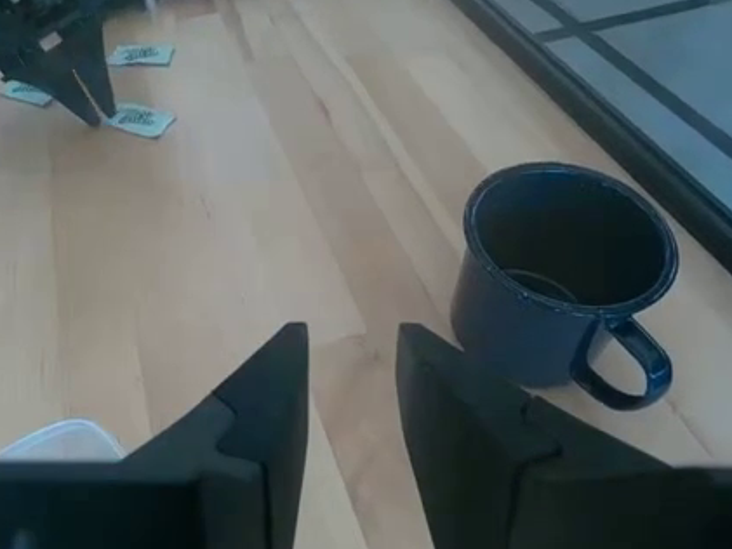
Relative to the jaws, the side-to-side position of the black mug near 569,264 is 15.4 cm right.
Depth-wise, along the approach, the black mug near 569,264 lies in front of the fingers by 22.9 cm.
